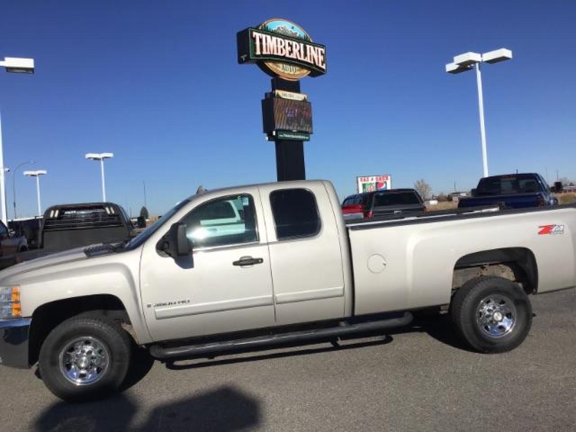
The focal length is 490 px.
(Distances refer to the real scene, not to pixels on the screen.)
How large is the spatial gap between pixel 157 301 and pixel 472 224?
11.0ft

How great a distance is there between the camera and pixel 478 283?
5.35 meters

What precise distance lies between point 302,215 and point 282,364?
1.64 m

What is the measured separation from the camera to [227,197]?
5.11 m

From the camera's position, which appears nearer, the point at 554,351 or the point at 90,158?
the point at 554,351

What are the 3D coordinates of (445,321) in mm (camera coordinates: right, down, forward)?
(2134, 1430, 6699)

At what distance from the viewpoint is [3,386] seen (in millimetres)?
5211

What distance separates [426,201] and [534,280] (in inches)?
1613

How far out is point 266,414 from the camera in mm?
4125

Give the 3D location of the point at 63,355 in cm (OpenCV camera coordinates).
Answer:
(-213, 132, 467)

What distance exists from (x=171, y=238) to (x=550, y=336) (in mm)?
4479

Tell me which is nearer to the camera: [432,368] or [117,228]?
[432,368]

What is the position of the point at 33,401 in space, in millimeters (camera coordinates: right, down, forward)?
(-2438, 1780, 4723)

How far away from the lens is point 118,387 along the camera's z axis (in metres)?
4.74

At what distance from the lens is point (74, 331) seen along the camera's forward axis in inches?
183

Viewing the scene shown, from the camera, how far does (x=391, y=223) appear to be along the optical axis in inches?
210

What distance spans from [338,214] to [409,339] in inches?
77.8

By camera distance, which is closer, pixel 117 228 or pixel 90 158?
pixel 117 228

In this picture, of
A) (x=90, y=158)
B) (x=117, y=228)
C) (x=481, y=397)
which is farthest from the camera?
(x=90, y=158)

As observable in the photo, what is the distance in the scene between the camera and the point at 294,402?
4316mm

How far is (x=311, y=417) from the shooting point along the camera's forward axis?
403cm

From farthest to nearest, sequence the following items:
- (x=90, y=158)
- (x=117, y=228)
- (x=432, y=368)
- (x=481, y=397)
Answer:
1. (x=90, y=158)
2. (x=117, y=228)
3. (x=432, y=368)
4. (x=481, y=397)

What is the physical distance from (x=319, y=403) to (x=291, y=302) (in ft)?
3.35
